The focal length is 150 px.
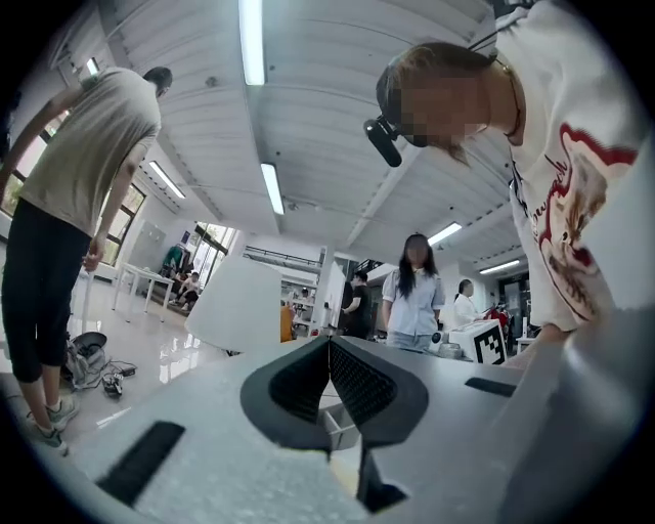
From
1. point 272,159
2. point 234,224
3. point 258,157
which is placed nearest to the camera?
point 258,157

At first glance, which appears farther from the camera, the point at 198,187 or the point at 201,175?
the point at 198,187

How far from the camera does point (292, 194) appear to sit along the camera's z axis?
9.488ft

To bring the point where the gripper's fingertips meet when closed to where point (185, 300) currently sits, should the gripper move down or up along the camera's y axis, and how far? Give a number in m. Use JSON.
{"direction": "down", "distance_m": 0.965}

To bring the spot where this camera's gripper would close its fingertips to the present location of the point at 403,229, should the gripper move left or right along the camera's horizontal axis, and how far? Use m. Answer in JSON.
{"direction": "right", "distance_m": 1.724}

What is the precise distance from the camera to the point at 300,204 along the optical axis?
121.10 inches

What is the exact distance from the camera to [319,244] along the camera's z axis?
4.31 meters

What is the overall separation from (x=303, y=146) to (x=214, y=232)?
6.14 meters

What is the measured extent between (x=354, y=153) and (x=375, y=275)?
449.3 centimetres

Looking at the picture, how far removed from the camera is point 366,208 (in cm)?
285.6

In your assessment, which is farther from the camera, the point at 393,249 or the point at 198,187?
the point at 393,249

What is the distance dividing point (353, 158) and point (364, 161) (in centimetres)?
16.5

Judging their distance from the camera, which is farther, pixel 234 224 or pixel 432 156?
pixel 234 224

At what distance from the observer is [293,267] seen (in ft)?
12.60

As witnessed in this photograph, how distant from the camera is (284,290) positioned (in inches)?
138.40

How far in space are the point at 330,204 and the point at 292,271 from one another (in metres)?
2.02

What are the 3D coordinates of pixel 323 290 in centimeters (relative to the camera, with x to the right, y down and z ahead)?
(-8.8, 73.5, 391.3)

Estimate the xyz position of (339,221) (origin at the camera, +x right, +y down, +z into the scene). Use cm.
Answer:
(27.7, -93.2, 351.8)

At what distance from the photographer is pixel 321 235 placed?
4.34m

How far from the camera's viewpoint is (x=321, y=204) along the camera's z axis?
9.960 ft

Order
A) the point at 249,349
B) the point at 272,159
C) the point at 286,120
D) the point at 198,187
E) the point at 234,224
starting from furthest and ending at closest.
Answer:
the point at 234,224, the point at 198,187, the point at 272,159, the point at 286,120, the point at 249,349

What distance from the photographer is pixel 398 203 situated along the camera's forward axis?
100.34 inches

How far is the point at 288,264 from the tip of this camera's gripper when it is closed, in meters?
3.84

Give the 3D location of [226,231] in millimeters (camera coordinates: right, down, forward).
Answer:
(-4426, -1312, 6046)

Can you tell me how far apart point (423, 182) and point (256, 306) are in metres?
2.69

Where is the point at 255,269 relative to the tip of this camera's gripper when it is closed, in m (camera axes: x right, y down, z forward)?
(-0.153, -0.037, 0.185)

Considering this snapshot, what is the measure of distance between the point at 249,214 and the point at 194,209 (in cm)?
195.8
